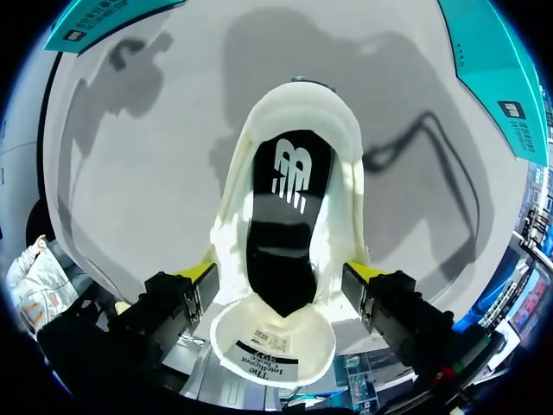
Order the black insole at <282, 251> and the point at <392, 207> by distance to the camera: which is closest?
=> The black insole at <282, 251>
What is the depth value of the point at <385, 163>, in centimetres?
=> About 17.6 centimetres
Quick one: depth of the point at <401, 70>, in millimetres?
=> About 140 millimetres
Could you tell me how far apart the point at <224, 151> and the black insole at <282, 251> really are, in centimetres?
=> About 11.4 centimetres
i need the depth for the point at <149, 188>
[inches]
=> About 7.6 inches
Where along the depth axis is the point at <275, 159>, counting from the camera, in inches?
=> About 5.4 inches
